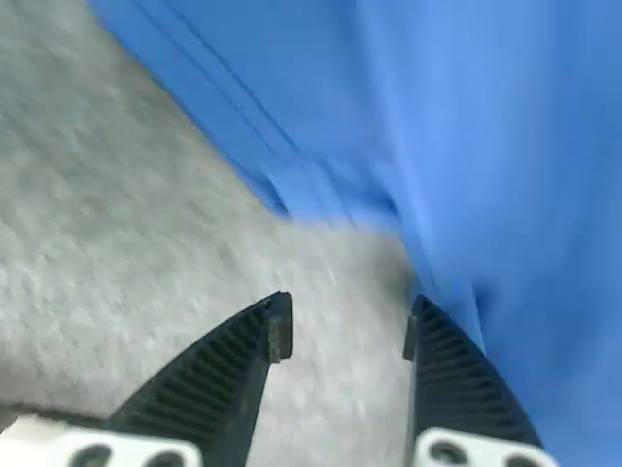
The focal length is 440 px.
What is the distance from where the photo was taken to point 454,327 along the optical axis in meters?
0.115

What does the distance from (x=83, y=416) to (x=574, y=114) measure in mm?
245

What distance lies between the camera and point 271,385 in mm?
202

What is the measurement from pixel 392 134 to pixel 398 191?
0.066ft

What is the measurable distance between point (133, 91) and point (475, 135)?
0.367 feet

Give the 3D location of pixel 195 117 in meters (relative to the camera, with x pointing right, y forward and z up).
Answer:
(-0.041, 0.144, 0.038)

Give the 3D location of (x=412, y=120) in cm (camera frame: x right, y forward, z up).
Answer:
(2.9, 13.9, 3.6)

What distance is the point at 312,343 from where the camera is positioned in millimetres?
190

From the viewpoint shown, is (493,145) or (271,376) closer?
(493,145)

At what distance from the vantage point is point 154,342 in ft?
0.629

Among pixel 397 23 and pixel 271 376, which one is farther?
pixel 271 376

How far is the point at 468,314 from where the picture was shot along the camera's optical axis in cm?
15.9

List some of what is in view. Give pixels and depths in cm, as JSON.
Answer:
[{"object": "blue shirt", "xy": [505, 146], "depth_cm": 14.3}]

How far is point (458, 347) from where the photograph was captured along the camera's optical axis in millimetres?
106

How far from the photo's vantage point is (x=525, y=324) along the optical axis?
0.161 metres

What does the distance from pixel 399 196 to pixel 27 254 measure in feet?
0.473

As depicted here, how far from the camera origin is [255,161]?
5.93 inches

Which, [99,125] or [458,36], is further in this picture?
[99,125]
